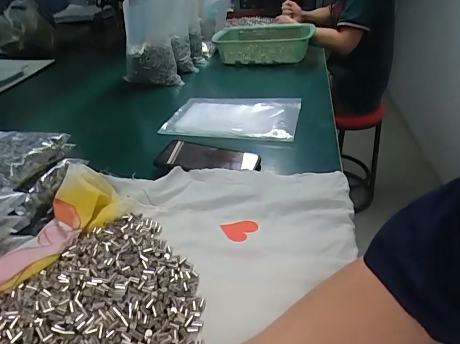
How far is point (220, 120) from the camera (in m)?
0.740
